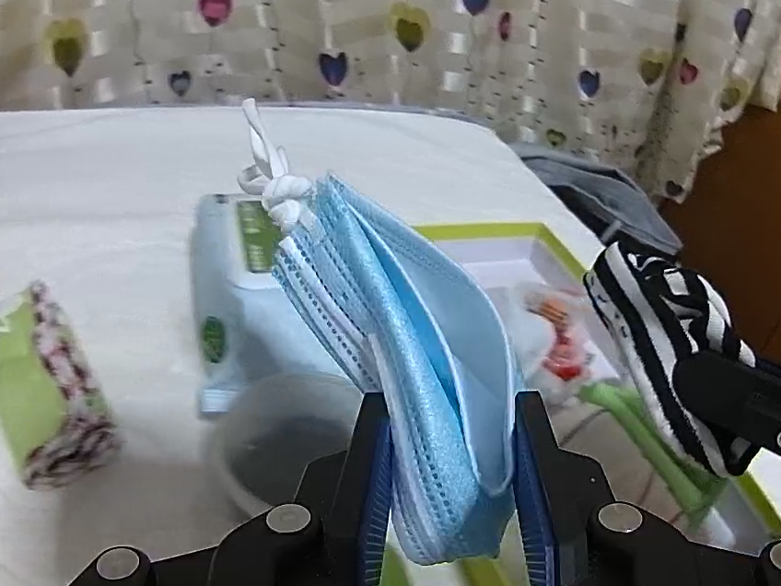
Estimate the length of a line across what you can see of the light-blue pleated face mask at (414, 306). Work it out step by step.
True size: about 3.5 cm
Opposite edges: (327, 348), (473, 279)
Apparent size = sqrt((473 - 327)^2 + (348 - 279)^2) = 161 px
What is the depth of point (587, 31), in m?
0.871
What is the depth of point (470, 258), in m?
0.408
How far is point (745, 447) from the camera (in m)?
0.135
